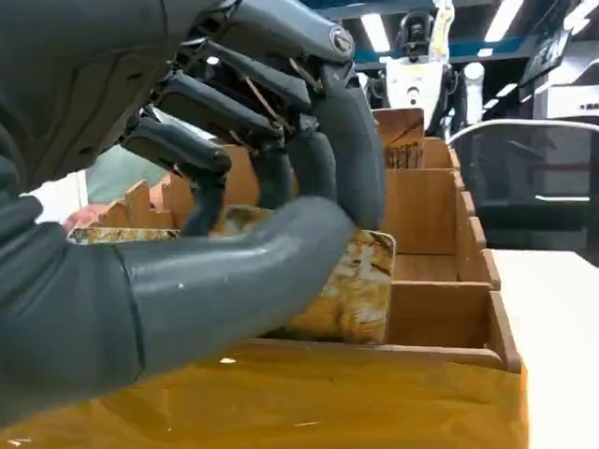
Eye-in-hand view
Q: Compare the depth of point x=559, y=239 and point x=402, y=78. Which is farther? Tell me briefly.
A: The more distant is point x=402, y=78.
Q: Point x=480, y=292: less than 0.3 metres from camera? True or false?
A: True
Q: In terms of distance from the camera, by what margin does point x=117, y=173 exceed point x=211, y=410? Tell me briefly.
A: Depth difference is 0.775 metres.
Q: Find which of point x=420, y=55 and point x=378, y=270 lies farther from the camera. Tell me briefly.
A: I think point x=420, y=55.
